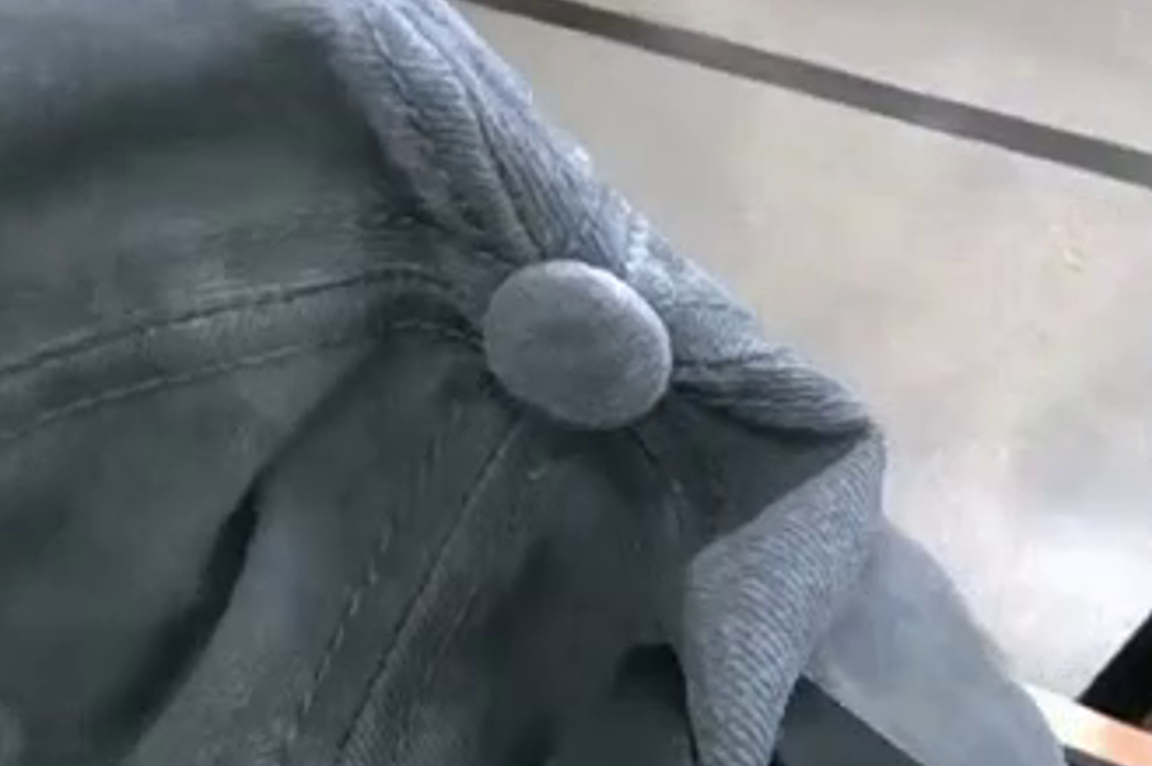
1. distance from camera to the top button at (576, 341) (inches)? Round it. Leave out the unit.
4
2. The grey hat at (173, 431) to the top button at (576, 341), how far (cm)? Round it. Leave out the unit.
4
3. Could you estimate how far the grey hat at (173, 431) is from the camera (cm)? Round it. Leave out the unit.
10
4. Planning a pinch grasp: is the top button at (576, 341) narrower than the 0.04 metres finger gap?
Yep
